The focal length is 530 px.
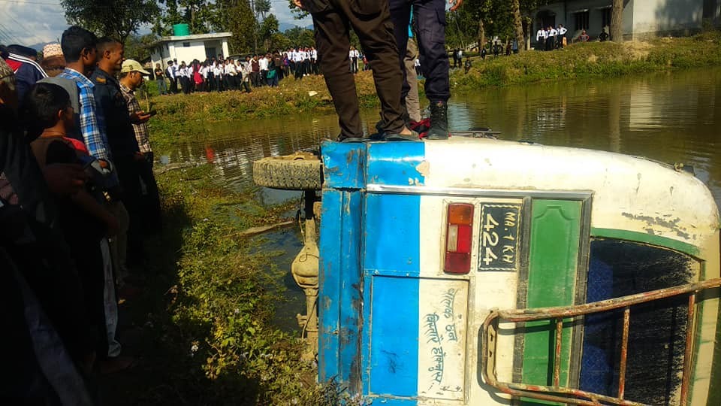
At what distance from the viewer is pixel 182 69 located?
26.4 metres

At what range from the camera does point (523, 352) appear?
225cm

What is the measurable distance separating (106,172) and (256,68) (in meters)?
23.7

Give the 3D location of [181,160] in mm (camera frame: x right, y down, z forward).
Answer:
(-4097, -971, 12055)

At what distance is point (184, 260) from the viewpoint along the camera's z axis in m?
4.86

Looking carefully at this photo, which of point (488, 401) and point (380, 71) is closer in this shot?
point (488, 401)

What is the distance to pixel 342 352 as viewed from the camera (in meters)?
2.41

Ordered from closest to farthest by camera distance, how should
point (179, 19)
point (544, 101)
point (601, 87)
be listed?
1. point (544, 101)
2. point (601, 87)
3. point (179, 19)

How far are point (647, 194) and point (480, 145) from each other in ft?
2.24

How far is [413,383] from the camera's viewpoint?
7.67 feet

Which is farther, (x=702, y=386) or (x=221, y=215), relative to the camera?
(x=221, y=215)

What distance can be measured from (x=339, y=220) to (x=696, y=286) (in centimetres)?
145

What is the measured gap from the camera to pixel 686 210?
2.10 metres

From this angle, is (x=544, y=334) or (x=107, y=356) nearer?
(x=544, y=334)

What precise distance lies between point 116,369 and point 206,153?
10034 millimetres

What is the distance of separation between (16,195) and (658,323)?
262cm

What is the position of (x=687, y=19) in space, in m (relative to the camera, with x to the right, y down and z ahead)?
(20.69, -11.62, 33.34)

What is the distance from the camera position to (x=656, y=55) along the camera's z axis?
85.7ft

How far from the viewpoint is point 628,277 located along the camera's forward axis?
2178 millimetres

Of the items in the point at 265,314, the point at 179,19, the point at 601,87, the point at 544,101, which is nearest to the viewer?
the point at 265,314

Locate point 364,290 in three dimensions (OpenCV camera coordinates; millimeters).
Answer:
(18, 384, 2312)

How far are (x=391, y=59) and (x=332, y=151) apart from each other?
0.89m

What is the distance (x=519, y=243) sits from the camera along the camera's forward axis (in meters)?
2.16
